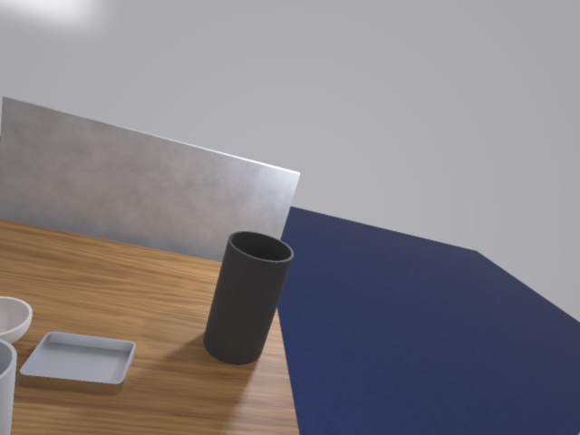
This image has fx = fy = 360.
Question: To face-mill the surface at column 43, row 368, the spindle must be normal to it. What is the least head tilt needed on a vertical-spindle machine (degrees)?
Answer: about 0 deg

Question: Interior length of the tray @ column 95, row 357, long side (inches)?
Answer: about 5in

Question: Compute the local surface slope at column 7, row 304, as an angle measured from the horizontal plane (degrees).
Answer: about 84 deg

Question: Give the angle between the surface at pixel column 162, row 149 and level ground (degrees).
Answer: about 90 deg

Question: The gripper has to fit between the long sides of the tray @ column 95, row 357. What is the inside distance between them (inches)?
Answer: about 3in

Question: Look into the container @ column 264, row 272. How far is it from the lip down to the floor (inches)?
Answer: about 9in

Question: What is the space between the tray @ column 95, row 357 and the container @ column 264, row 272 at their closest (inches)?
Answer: about 5in

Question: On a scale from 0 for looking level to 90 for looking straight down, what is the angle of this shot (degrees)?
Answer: about 17 deg

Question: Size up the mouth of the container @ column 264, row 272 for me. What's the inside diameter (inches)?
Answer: about 5in

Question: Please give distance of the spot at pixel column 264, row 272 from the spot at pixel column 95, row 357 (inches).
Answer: about 12in

